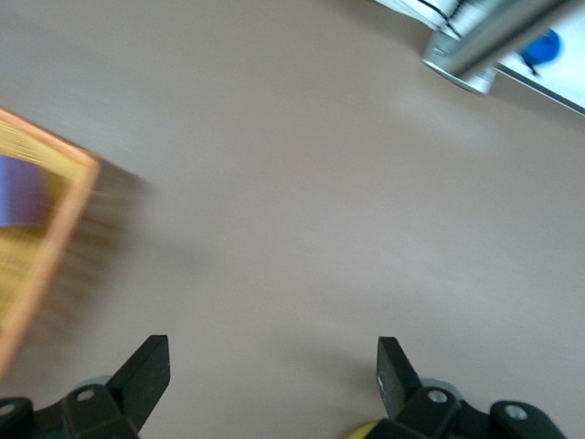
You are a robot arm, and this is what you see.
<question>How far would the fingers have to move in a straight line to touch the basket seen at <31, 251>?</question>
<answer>0.31 m</answer>
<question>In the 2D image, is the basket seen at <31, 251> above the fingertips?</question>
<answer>yes</answer>
